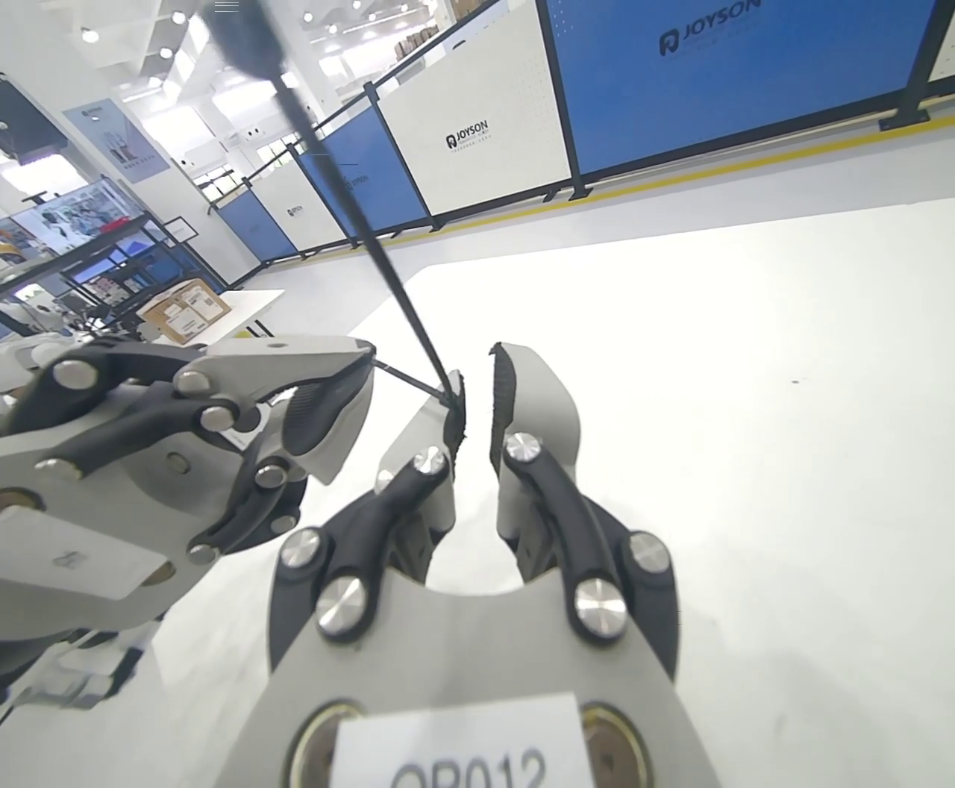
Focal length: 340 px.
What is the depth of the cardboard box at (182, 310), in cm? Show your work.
True size ~ 22.8 cm
Edge pixels: (158, 328), (211, 290)
Apparent size = sqrt((211 - 158)**2 + (328 - 290)**2) = 65 px
Depth = focal length * true size / apparent size = 340 * 22.8 / 65 = 119.3 cm
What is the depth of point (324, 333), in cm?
225.0
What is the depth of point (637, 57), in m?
1.678
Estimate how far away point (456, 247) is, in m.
2.388
